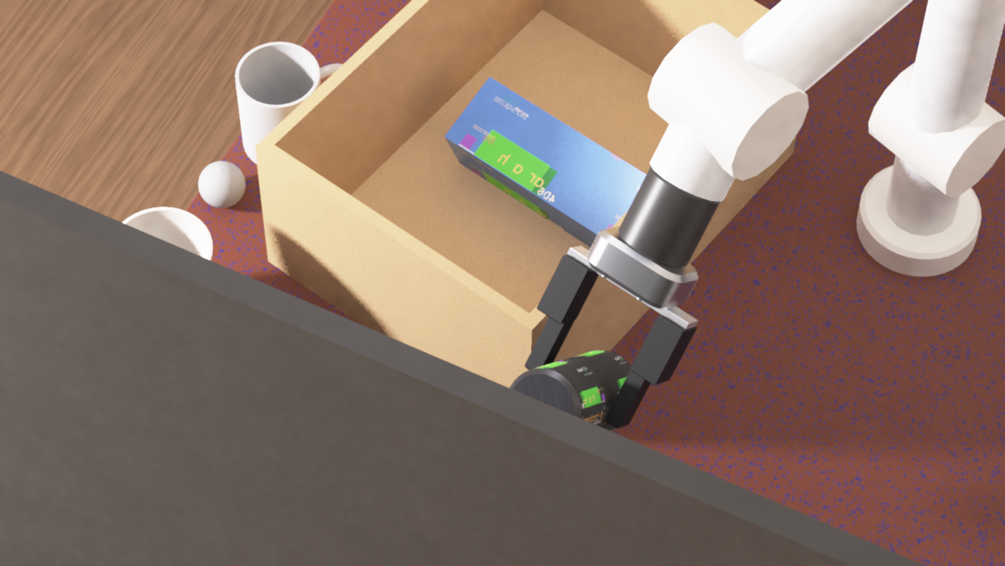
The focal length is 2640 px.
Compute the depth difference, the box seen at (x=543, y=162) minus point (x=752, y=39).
I'd say 0.36 m.

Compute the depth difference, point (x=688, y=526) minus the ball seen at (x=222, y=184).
I'd say -0.75 m.

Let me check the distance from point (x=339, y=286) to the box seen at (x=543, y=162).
About 0.21 m.

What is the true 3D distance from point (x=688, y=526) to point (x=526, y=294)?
About 0.74 m apart.

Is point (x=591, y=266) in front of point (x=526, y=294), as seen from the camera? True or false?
true

